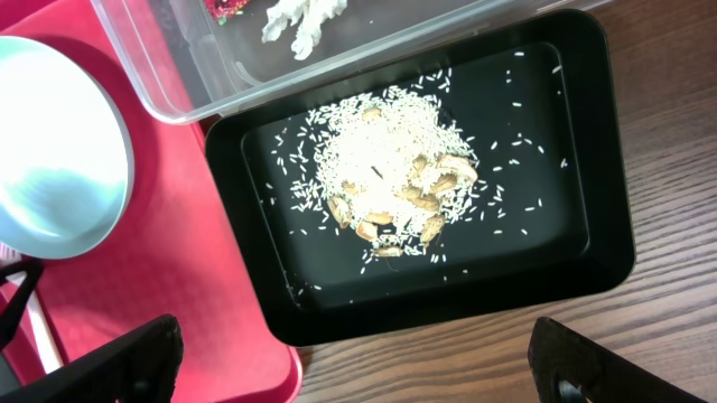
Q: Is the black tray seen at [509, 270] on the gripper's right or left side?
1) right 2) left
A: 1)
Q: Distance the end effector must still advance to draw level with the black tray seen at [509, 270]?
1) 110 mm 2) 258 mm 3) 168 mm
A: 3)
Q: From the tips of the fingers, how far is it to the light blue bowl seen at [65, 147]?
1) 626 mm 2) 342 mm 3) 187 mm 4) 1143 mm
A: 2)
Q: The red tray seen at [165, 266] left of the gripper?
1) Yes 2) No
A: 1)
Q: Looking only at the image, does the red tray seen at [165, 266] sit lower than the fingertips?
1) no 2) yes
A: 1)
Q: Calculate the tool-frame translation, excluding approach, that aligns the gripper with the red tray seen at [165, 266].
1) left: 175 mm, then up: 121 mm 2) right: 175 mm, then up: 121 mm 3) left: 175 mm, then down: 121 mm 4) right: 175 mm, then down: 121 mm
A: 3)
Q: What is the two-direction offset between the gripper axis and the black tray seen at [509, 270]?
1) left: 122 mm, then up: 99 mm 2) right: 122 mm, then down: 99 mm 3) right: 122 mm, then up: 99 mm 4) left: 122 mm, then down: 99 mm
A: 2)
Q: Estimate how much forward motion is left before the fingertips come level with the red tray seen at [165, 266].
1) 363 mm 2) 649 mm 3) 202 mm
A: 3)
